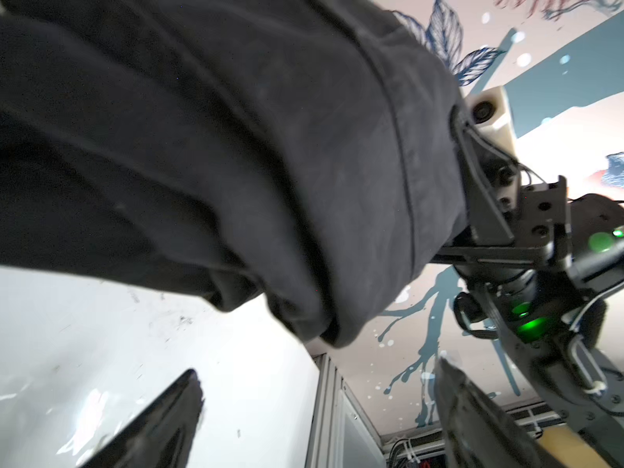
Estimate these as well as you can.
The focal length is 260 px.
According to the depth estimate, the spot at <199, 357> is 32.1 cm from the camera.
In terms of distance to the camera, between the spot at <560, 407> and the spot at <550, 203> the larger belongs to the spot at <560, 407>.
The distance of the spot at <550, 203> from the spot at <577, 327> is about 11.8 cm.
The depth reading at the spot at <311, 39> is 6.3 cm.
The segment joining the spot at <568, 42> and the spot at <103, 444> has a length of 69.2 cm.
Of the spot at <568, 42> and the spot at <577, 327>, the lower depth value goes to the spot at <577, 327>.
